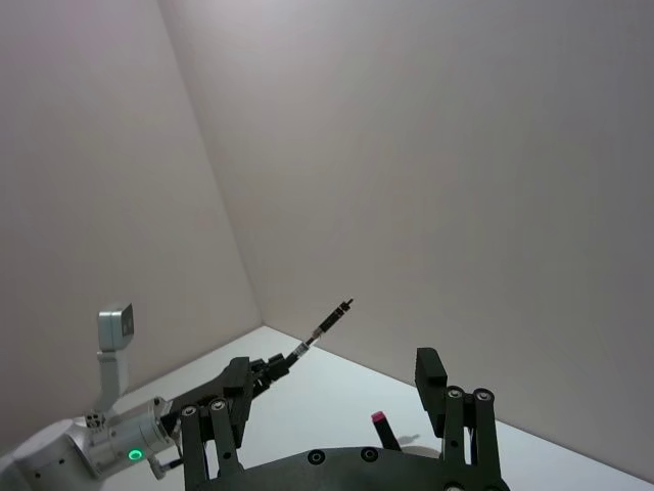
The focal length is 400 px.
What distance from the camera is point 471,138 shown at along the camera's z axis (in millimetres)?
419

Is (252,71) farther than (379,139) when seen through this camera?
Yes

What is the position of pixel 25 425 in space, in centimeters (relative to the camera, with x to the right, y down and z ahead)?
(-65.8, 39.4, 87.8)

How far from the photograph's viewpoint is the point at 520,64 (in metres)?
0.35

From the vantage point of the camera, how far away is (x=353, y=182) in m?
0.60

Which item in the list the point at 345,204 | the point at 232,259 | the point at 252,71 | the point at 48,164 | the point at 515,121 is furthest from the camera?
the point at 232,259

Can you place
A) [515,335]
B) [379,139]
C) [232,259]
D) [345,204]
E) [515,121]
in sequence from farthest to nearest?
[232,259] > [345,204] > [379,139] > [515,335] > [515,121]

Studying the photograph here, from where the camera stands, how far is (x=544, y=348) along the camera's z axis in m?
0.45

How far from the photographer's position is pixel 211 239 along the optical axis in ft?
3.55

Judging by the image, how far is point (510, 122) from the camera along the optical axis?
37.8 centimetres

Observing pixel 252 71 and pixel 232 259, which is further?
pixel 232 259

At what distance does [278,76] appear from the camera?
0.66 m

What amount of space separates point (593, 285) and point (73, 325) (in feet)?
3.29

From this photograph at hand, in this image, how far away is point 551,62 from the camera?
0.33 metres

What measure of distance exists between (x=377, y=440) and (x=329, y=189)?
0.39 meters

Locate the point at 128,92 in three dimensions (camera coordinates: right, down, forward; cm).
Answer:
(-47.1, -36.9, 96.0)

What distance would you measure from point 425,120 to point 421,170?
0.06 metres

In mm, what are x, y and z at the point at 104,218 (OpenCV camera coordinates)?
(-518, -65, 944)

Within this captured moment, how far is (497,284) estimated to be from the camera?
1.537 ft

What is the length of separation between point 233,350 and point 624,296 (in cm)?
88.7

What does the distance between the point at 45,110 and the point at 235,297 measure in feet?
2.04

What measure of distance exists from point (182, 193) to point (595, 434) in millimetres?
957

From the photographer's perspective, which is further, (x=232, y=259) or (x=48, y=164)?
(x=232, y=259)
